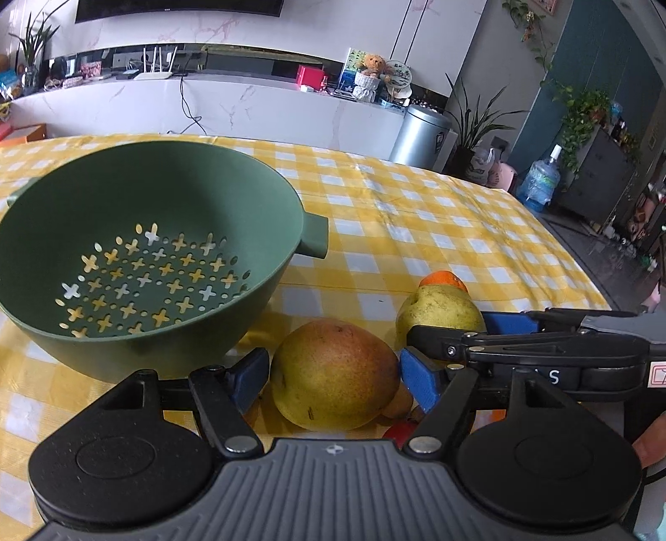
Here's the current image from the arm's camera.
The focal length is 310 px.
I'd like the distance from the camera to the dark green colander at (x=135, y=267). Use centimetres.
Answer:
approx. 21.5 centimetres
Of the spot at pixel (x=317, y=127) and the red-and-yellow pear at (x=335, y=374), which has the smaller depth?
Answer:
the red-and-yellow pear at (x=335, y=374)
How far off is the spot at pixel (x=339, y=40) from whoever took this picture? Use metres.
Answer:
approx. 1.445 metres
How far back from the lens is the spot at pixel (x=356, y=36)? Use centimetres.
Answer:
approx. 143.9 centimetres
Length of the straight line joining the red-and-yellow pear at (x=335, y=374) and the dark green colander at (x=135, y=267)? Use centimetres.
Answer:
approx. 18.8 centimetres
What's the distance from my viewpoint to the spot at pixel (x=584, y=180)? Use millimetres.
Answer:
approx. 2072 millimetres
